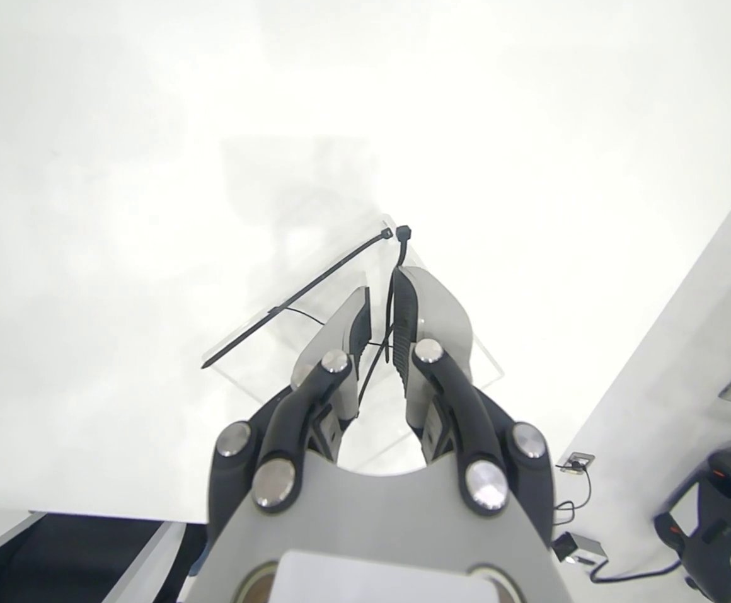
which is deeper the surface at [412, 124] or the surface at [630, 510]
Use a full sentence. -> Out of the surface at [412, 124] and the surface at [630, 510], the one further from the camera is the surface at [630, 510].
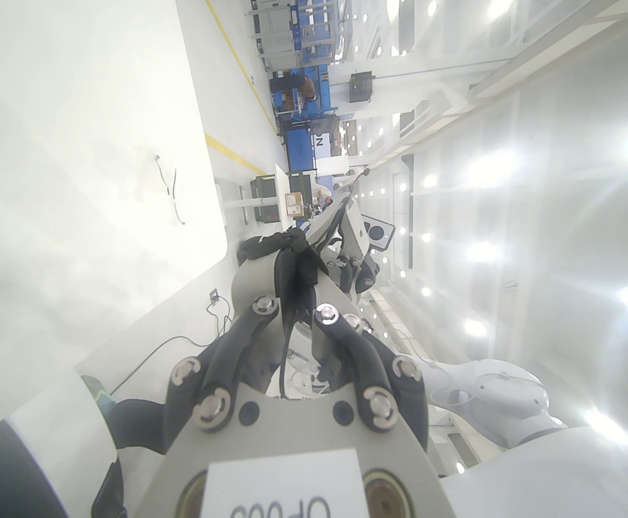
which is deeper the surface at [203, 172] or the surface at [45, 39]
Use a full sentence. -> Out of the surface at [203, 172] and the surface at [45, 39], the one further from the camera is the surface at [203, 172].
